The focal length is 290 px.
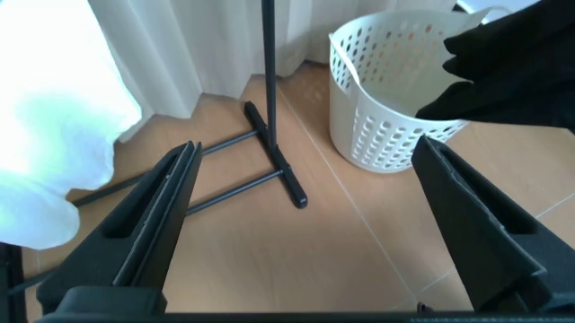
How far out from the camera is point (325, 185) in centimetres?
88.4

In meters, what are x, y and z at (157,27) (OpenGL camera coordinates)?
(-0.297, 0.313, -0.676)

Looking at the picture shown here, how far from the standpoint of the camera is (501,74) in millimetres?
512

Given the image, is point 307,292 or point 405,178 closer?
point 307,292

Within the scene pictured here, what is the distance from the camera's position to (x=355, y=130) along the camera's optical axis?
743 millimetres

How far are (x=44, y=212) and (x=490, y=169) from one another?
3.669 feet

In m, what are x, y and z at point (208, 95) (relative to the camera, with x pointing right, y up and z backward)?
(-0.274, 0.238, -1.050)

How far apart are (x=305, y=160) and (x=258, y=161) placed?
0.147 m

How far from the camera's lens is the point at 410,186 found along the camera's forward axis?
884mm

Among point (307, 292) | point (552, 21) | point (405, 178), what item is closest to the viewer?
point (552, 21)

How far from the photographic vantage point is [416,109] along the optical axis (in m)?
0.965

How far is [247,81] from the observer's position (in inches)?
39.83

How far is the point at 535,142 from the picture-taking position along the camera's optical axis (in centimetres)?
96.7

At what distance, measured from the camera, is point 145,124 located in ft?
3.217

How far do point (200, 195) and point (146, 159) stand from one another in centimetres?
22.1

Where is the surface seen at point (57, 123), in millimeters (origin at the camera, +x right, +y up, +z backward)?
(-345, 59, -439)

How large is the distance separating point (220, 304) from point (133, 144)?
57.2cm

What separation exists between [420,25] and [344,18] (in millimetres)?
259

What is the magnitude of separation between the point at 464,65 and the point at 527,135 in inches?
24.00

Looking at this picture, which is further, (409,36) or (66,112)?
(409,36)

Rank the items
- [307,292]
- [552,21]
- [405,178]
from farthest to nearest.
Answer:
[405,178], [307,292], [552,21]

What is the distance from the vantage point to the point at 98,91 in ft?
1.642

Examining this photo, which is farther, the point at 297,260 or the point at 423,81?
the point at 423,81
